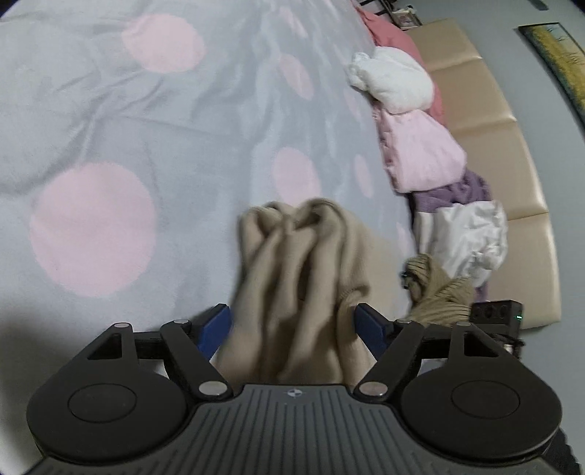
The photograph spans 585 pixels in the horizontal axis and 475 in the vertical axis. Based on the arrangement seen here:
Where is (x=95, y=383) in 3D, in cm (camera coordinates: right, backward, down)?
(-5.2, -4.8, 3.6)

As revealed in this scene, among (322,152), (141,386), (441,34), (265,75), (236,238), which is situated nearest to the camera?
(141,386)

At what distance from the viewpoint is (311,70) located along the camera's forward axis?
313 mm

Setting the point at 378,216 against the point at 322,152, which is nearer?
the point at 322,152

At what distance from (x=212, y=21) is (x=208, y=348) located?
0.262 metres

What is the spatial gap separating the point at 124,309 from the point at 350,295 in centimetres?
11.5

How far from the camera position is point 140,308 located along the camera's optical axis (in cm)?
11.6

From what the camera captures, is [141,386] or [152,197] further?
[152,197]

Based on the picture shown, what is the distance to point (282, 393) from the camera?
5.8 cm

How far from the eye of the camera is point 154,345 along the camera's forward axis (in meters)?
0.087

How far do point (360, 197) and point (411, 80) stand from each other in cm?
38.4

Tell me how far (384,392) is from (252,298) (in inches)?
3.85

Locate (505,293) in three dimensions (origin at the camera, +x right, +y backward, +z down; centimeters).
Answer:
(80.9, -81.0, 19.7)

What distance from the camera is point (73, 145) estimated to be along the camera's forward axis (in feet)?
0.308

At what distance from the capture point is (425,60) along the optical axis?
105.4 cm

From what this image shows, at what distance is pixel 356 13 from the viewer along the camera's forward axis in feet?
2.559

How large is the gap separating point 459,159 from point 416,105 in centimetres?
16.0

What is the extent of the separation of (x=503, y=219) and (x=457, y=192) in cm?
13.7

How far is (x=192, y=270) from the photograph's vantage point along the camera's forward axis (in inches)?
5.68

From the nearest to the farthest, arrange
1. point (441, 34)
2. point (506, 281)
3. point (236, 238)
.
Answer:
1. point (236, 238)
2. point (506, 281)
3. point (441, 34)

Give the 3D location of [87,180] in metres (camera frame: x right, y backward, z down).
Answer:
(-0.102, -0.101, -0.030)

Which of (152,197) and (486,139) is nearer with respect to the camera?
(152,197)

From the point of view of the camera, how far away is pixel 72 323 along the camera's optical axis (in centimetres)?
8.6
